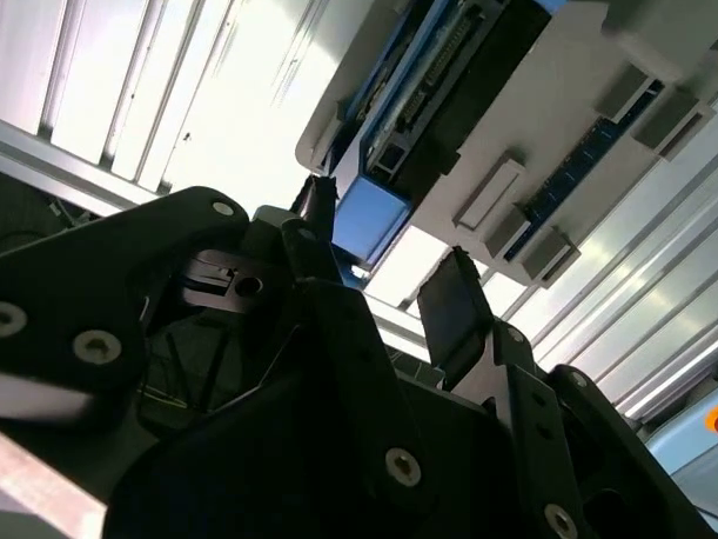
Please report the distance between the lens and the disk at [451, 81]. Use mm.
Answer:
140mm
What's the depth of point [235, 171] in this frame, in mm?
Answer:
315mm
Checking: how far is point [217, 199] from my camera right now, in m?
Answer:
0.105m
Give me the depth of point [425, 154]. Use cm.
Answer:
15.1cm
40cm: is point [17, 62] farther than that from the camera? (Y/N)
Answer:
N
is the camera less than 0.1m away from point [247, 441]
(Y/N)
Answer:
Y
